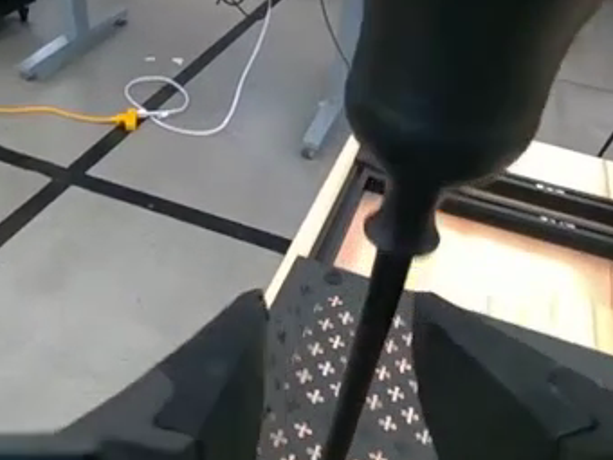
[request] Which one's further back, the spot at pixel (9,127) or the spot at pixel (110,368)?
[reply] spot at pixel (9,127)
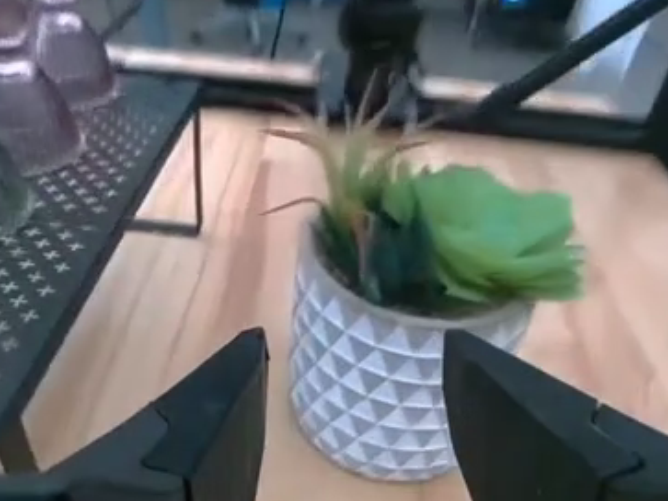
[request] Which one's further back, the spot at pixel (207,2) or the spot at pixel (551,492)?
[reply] spot at pixel (207,2)
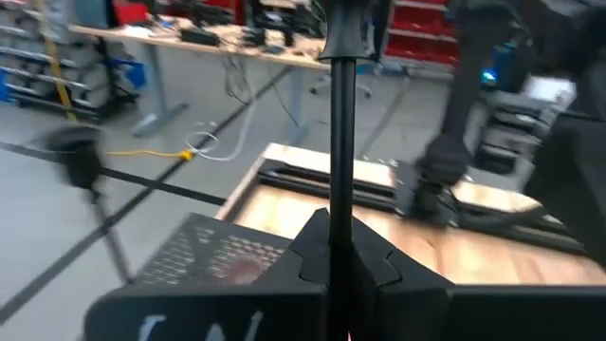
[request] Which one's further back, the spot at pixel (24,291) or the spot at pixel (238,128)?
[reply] spot at pixel (238,128)
